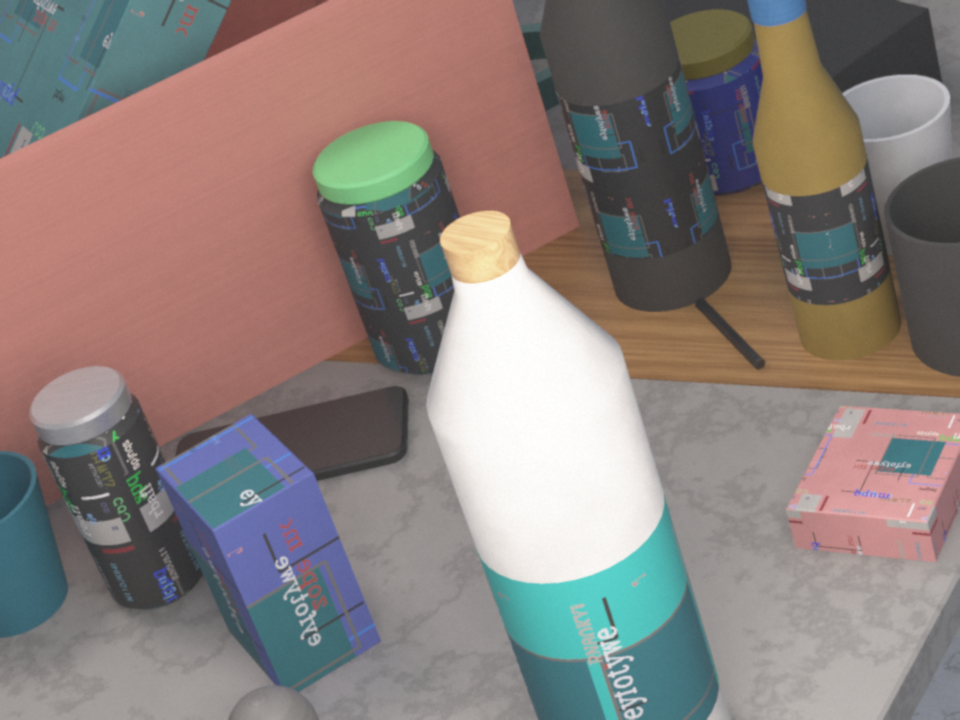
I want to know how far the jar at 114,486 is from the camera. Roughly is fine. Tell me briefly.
1.3 meters from the camera.
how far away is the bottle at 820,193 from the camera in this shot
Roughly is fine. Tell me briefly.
Roughly 1.3 meters.
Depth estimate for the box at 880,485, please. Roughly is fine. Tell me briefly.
Maybe 1.2 meters.
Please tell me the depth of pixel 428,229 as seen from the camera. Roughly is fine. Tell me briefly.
1.4 meters or so.
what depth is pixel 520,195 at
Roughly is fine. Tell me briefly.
Close to 1.5 meters.
